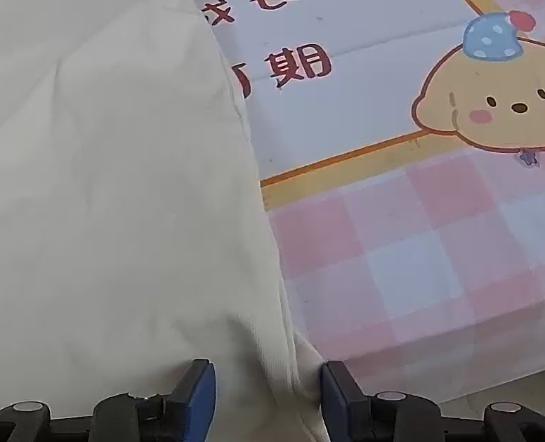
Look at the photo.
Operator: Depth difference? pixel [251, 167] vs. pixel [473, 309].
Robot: It's 3.2 centimeters deeper.
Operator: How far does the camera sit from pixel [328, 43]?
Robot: That's 23.9 centimeters.
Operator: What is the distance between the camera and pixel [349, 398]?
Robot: Looks like 10.2 centimeters.
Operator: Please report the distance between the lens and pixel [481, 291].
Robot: That's 16.1 centimeters.
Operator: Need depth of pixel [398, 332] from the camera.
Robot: I'd say 16.0 centimeters.
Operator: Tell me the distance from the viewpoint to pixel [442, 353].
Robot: That's 16.3 centimeters.
